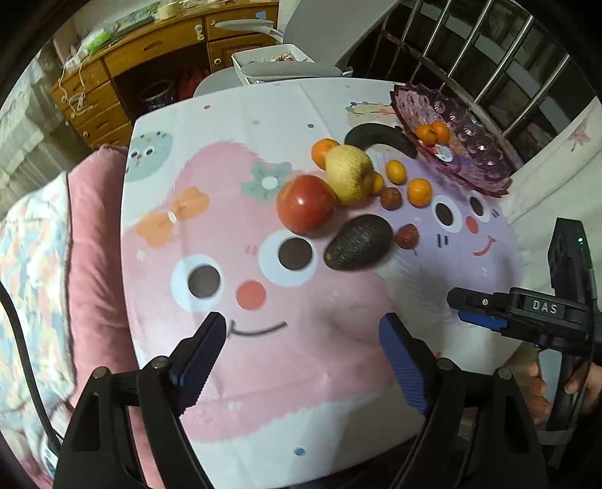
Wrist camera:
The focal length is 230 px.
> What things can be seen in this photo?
Fruit, avocado, purple bowl, table, desk, chair, grippers
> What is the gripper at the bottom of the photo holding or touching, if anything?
Nothing
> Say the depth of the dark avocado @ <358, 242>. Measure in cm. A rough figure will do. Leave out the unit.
23
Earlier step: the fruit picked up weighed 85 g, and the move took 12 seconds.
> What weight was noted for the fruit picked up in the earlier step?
85 g
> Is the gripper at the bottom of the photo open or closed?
Open
